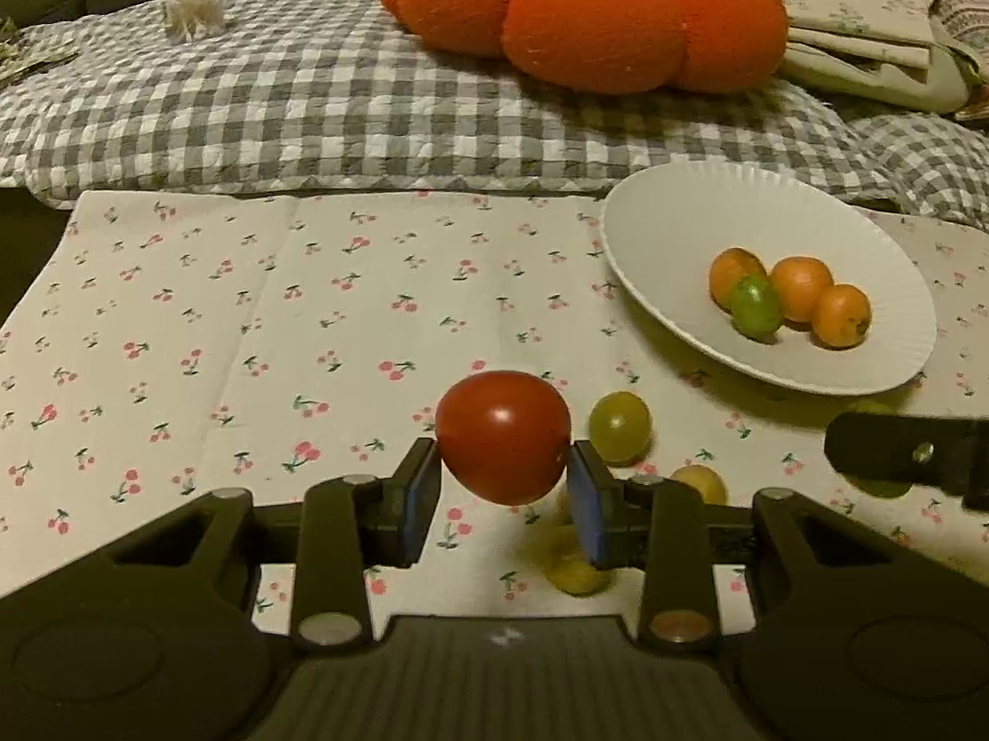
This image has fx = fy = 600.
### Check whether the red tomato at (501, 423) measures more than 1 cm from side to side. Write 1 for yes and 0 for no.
1

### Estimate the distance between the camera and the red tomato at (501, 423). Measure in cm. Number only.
14.3

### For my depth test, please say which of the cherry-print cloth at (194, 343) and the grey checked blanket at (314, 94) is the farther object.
grey checked blanket

